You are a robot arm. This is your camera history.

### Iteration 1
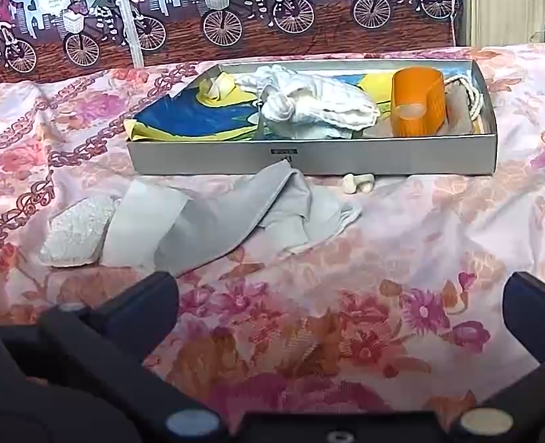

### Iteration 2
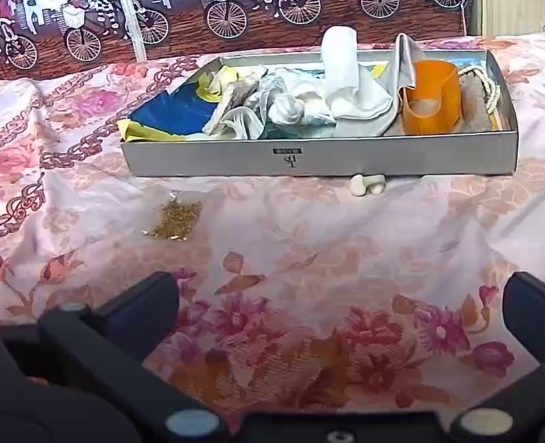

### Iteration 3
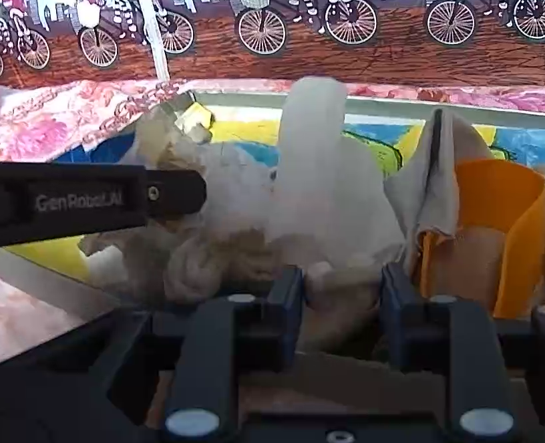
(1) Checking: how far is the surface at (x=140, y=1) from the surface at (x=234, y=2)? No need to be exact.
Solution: Measured in 3D, the distance from the surface at (x=140, y=1) to the surface at (x=234, y=2) is 21 centimeters.
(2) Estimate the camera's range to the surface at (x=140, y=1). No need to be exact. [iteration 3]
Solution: The distance between the camera and the surface at (x=140, y=1) comes out to 97 centimeters.
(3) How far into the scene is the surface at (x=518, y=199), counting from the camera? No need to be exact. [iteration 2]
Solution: Measured from the camera, the surface at (x=518, y=199) is 32 centimeters away.
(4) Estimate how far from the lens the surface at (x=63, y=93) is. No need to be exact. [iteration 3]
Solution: The surface at (x=63, y=93) is at a depth of 61 centimeters.
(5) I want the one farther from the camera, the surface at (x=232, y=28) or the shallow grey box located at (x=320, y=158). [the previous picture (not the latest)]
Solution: Checking the surface at (x=232, y=28) against the shallow grey box located at (x=320, y=158), the farther from the camera turns out to be the surface at (x=232, y=28).
